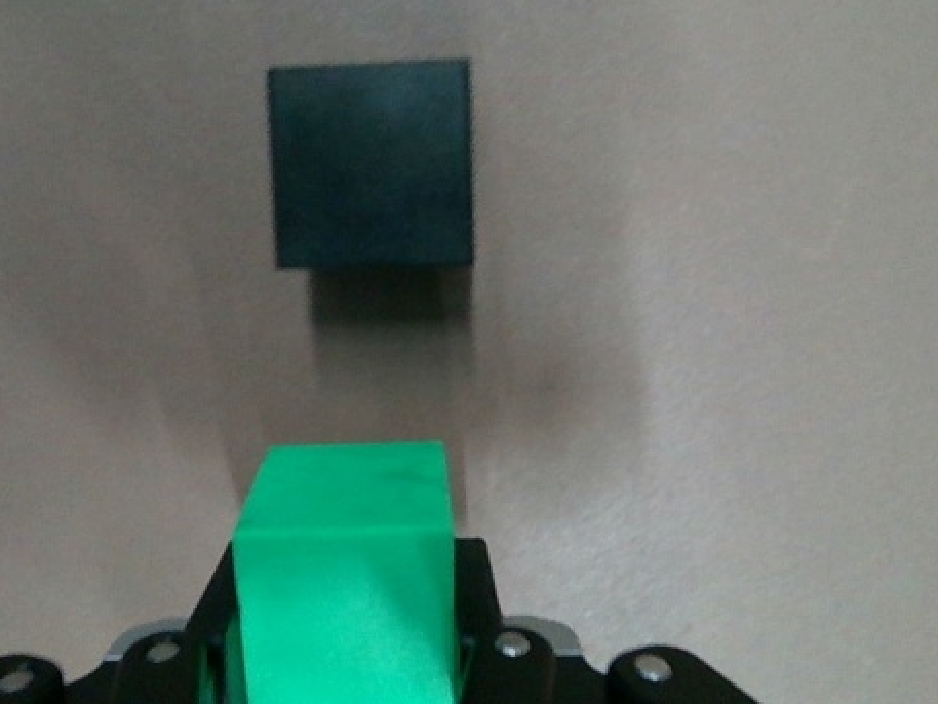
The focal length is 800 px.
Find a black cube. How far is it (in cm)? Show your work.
Pixel: (370, 163)
Edges: (367, 64), (377, 269)
Apparent size = sqrt((377 - 367)^2 + (269 - 64)^2) = 205 px
True size ≈ 3.4 cm
Depth = focal length * true size / apparent size = 800 * 3.4 / 205 = 13.3 cm
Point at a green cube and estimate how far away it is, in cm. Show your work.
Pixel: (352, 610)
Edges: (237, 585), (455, 578)
Apparent size = sqrt((455 - 237)^2 + (585 - 578)^2) = 218 px
True size ≈ 3.4 cm
Depth = focal length * true size / apparent size = 800 * 3.4 / 218 = 12.5 cm
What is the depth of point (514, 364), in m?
0.174
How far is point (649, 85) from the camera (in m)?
0.166
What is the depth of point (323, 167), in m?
0.133
